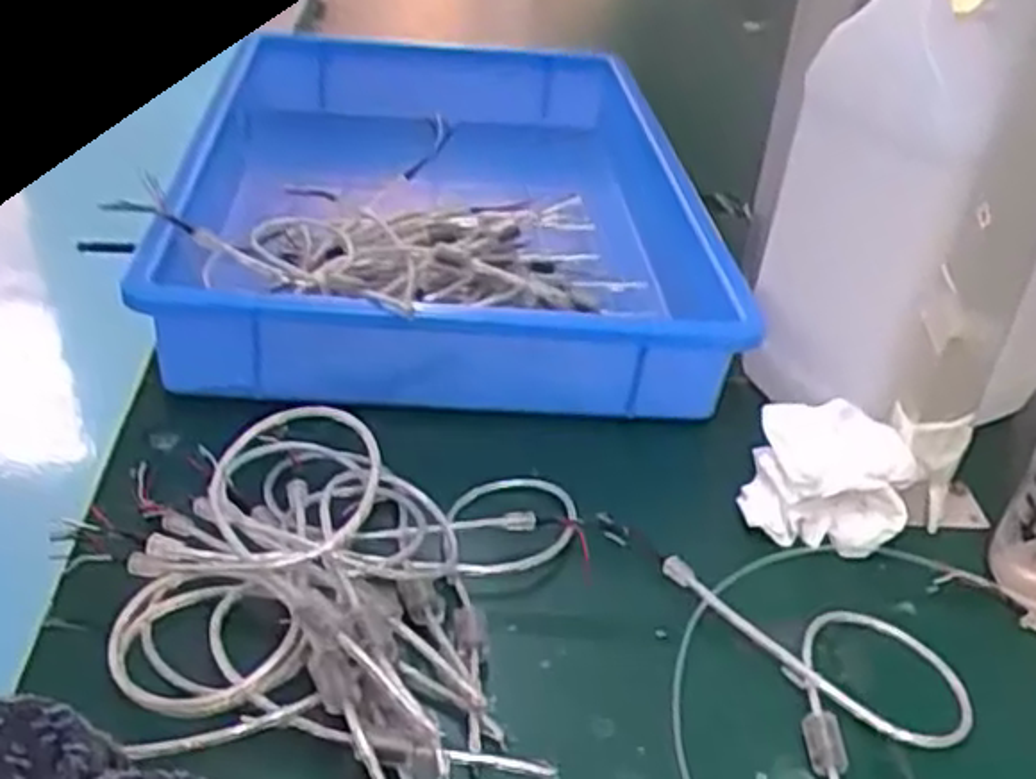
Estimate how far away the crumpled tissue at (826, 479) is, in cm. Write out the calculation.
Opposite edges: (751, 479), (917, 479)
Actual span ≈ 9.3 cm
Apparent span = 917 - 751 = 166 px
Focal length ≈ 1060 px
Depth = focal length · actual span / apparent span = 1060 · 9.3 / 166 = 59.4 cm
